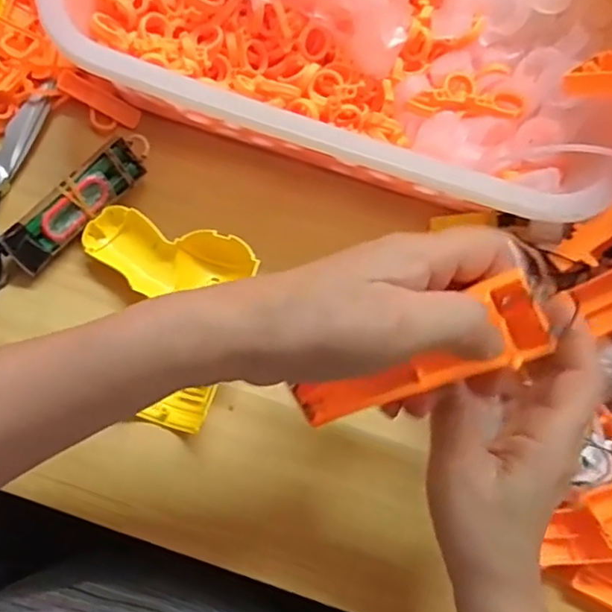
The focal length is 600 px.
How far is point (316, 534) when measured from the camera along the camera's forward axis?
15.34 inches

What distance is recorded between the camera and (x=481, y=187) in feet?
1.33

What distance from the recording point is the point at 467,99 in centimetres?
44.7

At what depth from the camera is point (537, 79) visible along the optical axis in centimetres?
45.1

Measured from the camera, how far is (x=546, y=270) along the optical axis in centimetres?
41.4

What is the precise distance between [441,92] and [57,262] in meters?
0.29

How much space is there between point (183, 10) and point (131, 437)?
294 mm

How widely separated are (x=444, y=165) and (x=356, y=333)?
0.738ft

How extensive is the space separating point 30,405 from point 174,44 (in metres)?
0.28

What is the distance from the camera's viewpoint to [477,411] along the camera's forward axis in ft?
0.96

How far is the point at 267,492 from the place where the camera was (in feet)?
1.27

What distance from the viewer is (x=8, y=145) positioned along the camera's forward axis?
0.41m

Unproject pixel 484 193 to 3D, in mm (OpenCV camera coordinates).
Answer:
(105, -68, 407)

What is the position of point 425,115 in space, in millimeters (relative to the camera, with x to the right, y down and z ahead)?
(74, -128, 441)

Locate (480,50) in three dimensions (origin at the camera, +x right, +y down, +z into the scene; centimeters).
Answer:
(11.6, -17.9, 46.9)

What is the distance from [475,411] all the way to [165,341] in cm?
15.2

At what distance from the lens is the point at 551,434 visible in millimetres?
297
